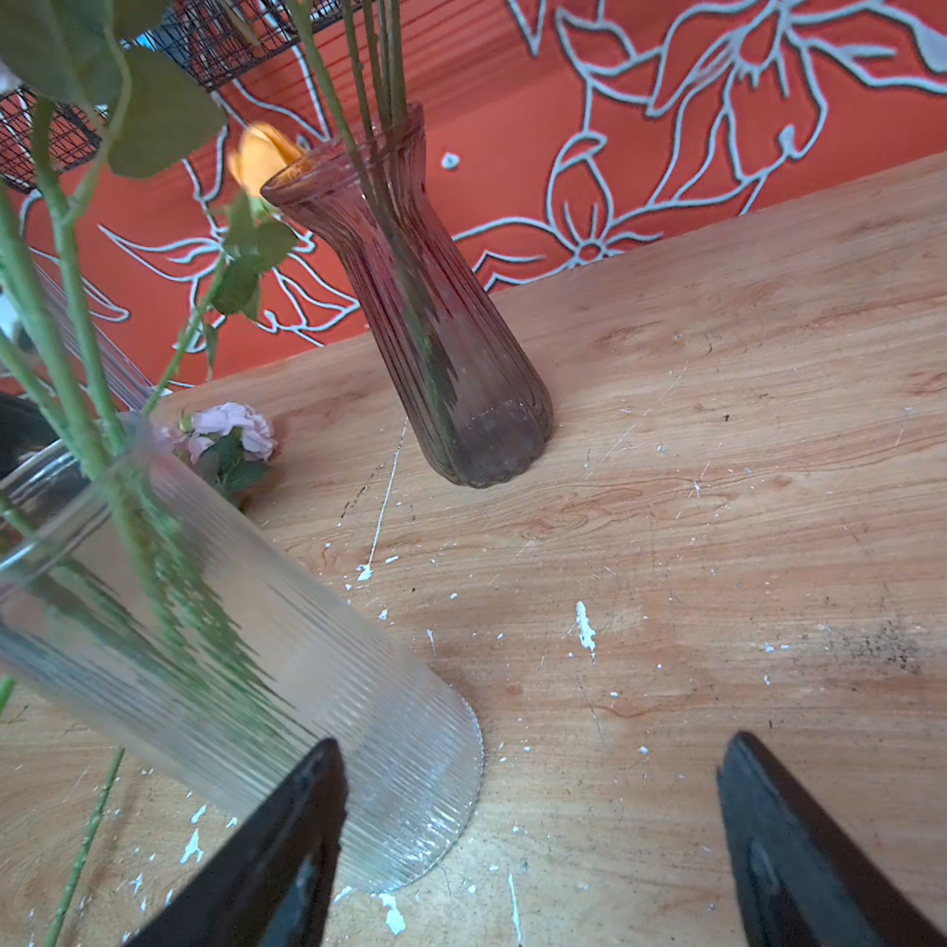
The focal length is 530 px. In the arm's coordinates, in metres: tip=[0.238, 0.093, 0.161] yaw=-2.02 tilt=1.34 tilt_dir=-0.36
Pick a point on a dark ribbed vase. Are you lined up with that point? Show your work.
Dark ribbed vase: pixel (445, 328)
Going straight down, the gripper lands at: (695, 931)
Offset right in the picture: about -0.071 m
Offset up in the picture: about 0.262 m
Picture right, in the arm's axes = (cos(yaw), sin(yaw)) = (cos(-2.02), sin(-2.02)) = (-0.434, -0.901)
Picture up, in the arm's axes = (-sin(yaw), cos(yaw)) = (0.901, -0.434)
Move = offset right * picture right + offset up * picture up = -0.071 * (-0.434, -0.901) + 0.262 * (0.901, -0.434) = (0.267, -0.050) m
New position = tip + move = (0.238, 0.093) + (0.267, -0.050) = (0.505, 0.043) m
Length of the move = sqrt(0.267^2 + (-0.050)^2) = 0.272 m
Lined up (within 0.02 m)? 0.272 >= 0.02, so no
